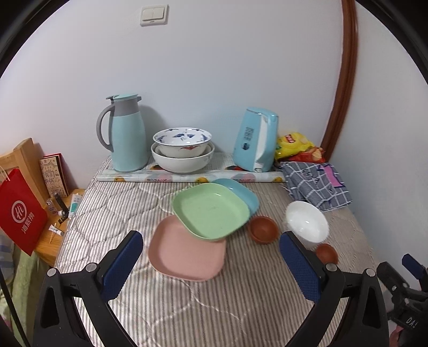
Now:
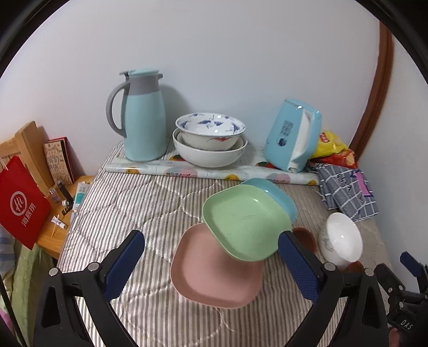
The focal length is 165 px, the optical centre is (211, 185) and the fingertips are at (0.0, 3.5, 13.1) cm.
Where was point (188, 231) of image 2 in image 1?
[162, 222]
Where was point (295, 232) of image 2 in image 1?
[258, 220]
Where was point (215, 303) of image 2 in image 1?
[186, 278]
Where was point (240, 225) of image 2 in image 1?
[205, 215]
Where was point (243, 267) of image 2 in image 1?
[209, 248]
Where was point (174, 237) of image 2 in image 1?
[153, 229]
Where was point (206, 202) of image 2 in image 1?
[175, 198]
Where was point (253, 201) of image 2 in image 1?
[216, 196]
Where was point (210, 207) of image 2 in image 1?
[179, 202]
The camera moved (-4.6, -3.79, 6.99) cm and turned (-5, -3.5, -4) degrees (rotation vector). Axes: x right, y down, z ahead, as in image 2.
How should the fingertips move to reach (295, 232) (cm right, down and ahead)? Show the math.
Same point in image 1: (258, 220)
Lens distortion: too large to triangulate
Depth by eye ≈ 28.6 cm
Right of the camera ≈ 16.7 cm
Down from the camera ≈ 9.4 cm
From the fingertips = (right, down, depth) − fingertips = (16.7, 9.4, 28.6) − (0.0, 3.5, 13.1) = (16.7, 5.9, 15.5) cm
Between the fingers? no
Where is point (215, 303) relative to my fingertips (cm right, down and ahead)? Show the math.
Same point in image 1: (186, 278)
Lens distortion: too large to triangulate
Depth by eye ≈ 19.7 cm
Right of the camera ≈ 0.6 cm
Down from the camera ≈ 17.4 cm
From the fingertips = (right, down, depth) − fingertips = (0.6, 17.4, 19.7) − (0.0, 3.5, 13.1) = (0.6, 13.9, 6.6) cm
Between the fingers? no
